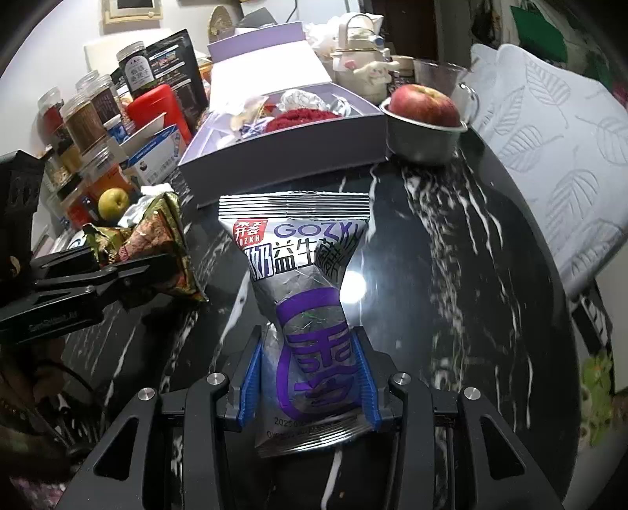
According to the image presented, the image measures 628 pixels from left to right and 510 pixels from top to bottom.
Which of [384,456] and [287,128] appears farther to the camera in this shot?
[287,128]

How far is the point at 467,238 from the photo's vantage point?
16.7 centimetres

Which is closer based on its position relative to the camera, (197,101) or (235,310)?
(235,310)

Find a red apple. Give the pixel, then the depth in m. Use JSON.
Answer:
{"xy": [424, 104], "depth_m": 0.171}

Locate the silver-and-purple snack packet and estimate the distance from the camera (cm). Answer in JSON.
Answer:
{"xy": [310, 314], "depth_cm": 7.9}

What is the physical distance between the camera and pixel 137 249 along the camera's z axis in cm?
13.1

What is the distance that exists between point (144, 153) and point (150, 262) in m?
0.277

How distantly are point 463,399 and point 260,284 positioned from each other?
0.083 meters

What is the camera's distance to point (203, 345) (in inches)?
5.98

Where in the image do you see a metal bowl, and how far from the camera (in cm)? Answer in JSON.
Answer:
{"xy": [424, 137], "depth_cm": 19.0}

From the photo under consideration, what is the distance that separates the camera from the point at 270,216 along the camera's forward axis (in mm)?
101

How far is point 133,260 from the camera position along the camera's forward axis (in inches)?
4.94

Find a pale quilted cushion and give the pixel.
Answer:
(550, 149)

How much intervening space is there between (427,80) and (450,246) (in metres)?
0.245

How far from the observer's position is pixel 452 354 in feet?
0.393

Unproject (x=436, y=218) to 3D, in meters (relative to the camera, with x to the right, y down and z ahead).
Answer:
(0.110, -0.043, 0.185)

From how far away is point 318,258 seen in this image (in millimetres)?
87

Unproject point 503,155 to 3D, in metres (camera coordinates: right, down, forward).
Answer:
(0.370, -0.214, 0.310)

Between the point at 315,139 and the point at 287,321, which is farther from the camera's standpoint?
the point at 315,139

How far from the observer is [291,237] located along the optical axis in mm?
90

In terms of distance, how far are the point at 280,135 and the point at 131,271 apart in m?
0.177
